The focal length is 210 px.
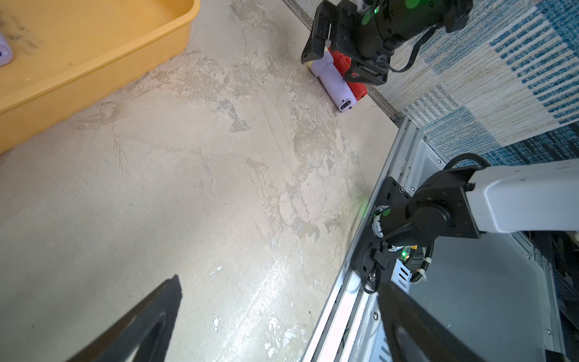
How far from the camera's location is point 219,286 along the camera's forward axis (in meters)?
0.235

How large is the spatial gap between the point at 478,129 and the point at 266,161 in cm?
50.1

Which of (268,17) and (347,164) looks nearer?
(347,164)

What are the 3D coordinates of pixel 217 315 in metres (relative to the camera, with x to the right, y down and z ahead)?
(-0.079, 0.137, 0.227)

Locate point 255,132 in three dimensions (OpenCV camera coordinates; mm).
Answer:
(-54, -71, 318)

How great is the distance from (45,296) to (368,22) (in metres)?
0.439

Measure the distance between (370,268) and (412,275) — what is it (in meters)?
0.107

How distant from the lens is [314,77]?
1.383 ft

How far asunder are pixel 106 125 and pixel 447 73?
60.1 centimetres

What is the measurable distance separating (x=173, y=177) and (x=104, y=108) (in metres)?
0.111

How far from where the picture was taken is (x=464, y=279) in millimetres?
430

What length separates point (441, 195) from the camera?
0.265m

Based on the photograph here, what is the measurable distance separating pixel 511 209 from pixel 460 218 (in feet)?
0.141

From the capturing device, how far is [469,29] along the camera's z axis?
0.381 m

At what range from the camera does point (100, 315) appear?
186mm

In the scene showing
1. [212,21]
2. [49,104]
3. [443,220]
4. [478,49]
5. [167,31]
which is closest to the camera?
[49,104]

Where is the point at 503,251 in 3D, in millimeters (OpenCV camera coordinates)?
(526, 160, 529)

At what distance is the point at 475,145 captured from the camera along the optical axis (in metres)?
0.505

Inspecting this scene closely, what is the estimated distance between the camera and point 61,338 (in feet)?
0.561

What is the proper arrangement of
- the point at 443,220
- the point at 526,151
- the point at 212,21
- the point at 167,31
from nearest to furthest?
the point at 167,31, the point at 443,220, the point at 212,21, the point at 526,151

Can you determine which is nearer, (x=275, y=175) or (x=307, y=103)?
(x=275, y=175)

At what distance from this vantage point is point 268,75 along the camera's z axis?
0.365 metres

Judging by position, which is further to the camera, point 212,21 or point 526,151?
point 526,151
